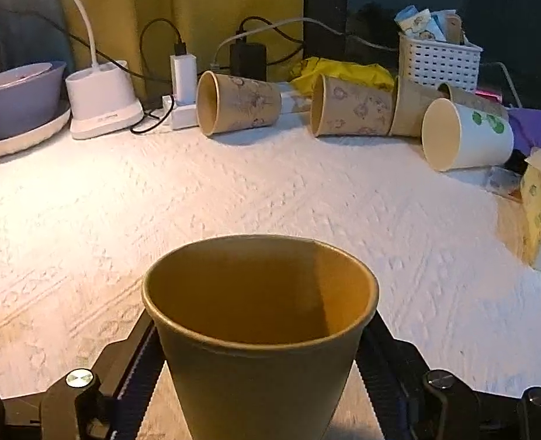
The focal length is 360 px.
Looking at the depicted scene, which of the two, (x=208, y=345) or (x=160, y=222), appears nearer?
(x=208, y=345)

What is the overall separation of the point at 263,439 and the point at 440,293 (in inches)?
6.17

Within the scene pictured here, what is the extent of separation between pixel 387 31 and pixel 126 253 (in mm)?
516

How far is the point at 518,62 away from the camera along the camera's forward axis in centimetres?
59.2

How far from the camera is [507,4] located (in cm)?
50.9

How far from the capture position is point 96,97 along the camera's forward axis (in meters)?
0.422

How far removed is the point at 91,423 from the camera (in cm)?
6.3

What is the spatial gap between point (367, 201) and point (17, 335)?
271mm

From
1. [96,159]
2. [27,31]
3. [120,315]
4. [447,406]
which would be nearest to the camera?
[447,406]

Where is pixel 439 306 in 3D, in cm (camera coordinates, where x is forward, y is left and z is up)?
(19.3, -10.0, -5.2)

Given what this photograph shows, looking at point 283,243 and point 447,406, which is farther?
point 283,243

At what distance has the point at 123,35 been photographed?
1.349ft

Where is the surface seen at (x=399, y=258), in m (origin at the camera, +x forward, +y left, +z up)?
(0.230, -0.086, -0.026)

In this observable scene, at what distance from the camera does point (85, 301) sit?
0.196 m

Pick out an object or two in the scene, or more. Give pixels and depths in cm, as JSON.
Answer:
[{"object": "white textured cloth", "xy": [207, 194], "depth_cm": 29.7}, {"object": "purple bowl", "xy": [11, 100], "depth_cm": 33.7}, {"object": "lit desk lamp", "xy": [102, 97], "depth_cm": 42.7}, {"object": "white basket", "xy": [438, 62], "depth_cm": 37.5}, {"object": "plain brown paper cup", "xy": [260, 357], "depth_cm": 7.2}]

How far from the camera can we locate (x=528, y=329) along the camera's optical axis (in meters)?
0.170

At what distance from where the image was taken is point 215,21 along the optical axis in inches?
16.71

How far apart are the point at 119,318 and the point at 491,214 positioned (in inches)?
11.50
